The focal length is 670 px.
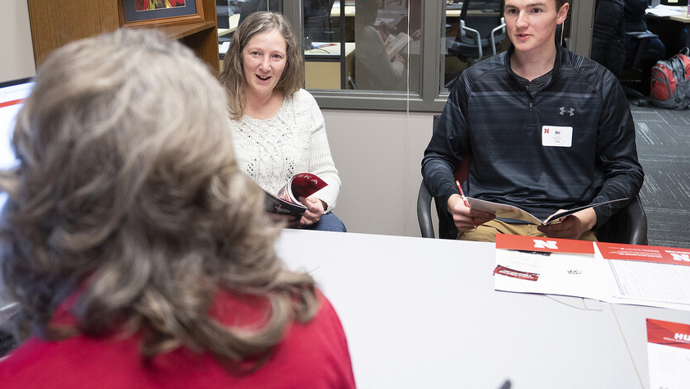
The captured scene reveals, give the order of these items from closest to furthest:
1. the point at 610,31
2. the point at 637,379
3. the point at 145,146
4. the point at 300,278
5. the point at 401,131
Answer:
1. the point at 145,146
2. the point at 300,278
3. the point at 637,379
4. the point at 401,131
5. the point at 610,31

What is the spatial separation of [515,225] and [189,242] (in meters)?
1.75

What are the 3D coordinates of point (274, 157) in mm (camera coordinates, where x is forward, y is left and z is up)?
(2368, 251, 129)

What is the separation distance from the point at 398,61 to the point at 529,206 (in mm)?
1289

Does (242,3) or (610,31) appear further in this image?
(610,31)

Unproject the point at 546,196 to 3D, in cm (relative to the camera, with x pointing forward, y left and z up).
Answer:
(223, -67, -1)

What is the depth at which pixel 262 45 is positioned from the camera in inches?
93.8

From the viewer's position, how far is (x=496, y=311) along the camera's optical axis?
1433 millimetres

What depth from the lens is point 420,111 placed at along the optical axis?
127 inches

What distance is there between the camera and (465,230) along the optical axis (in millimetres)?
2173

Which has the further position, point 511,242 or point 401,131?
point 401,131

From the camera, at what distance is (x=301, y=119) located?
2459mm

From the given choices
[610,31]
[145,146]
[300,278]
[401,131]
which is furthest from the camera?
[610,31]

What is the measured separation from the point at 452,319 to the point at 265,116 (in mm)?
1262

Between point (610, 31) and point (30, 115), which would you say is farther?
point (610, 31)

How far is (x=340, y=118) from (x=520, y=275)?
6.14 ft

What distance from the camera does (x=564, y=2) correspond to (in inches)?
89.2

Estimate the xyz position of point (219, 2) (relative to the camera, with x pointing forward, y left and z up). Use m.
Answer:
(3.32, 0.63, 0.95)

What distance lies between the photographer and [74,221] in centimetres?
65

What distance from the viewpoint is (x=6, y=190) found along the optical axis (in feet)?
2.18

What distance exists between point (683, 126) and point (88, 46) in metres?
5.92

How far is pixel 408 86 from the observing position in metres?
3.23

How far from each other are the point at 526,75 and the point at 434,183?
1.59 feet
